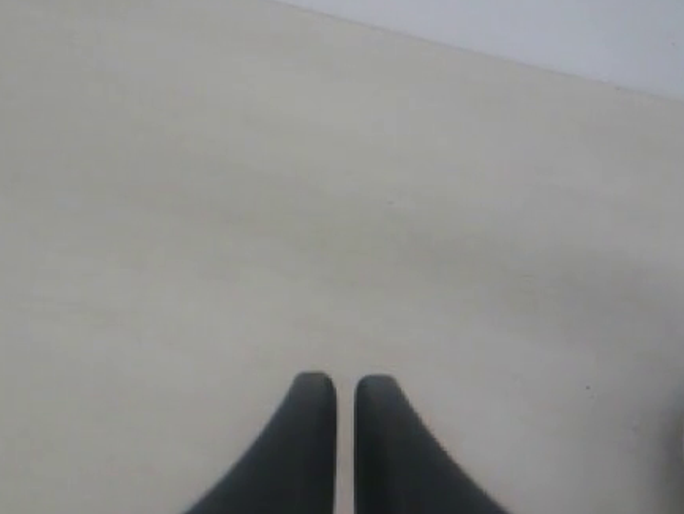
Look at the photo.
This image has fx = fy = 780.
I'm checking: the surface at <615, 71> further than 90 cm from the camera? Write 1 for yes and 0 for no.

0

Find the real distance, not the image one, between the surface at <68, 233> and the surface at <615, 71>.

roughly 41.4 cm

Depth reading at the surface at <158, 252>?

The surface at <158, 252> sits about 32.9 cm away.

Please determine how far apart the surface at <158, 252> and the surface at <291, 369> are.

About 8.1 cm apart.

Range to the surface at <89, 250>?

I'd say 32.1 cm.

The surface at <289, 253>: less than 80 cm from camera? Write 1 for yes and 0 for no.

1

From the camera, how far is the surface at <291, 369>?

29.5 cm.

